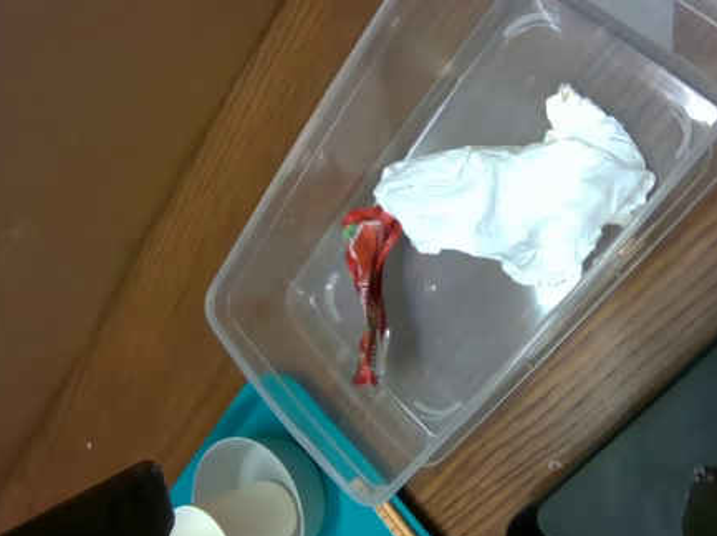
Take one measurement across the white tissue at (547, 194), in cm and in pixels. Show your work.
True span ~ 15.8 cm
Edge pixels: (422, 252), (640, 152)
Apparent span = sqrt((640 - 422)**2 + (252 - 152)**2) = 240 px
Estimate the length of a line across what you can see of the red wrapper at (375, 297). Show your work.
True span ~ 12.3 cm
Edge pixels: (370, 207), (380, 373)
Apparent span = sqrt((380 - 370)**2 + (373 - 207)**2) = 166 px
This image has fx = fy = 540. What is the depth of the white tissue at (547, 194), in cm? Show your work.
Depth = focal length * true span / apparent span = 540 * 15.8 / 240 = 35.5 cm
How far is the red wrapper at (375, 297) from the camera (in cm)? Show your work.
Depth = focal length * true span / apparent span = 540 * 12.3 / 166 = 40.0 cm
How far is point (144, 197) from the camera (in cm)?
51.4
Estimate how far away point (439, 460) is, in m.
0.41
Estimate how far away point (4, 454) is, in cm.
64.4
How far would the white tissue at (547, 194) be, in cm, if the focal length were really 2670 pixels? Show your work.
Depth = focal length * true span / apparent span = 2670 * 15.8 / 240 = 175.8 cm
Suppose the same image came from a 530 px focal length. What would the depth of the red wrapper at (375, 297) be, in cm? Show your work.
Depth = focal length * true span / apparent span = 530 * 12.3 / 166 = 39.3 cm
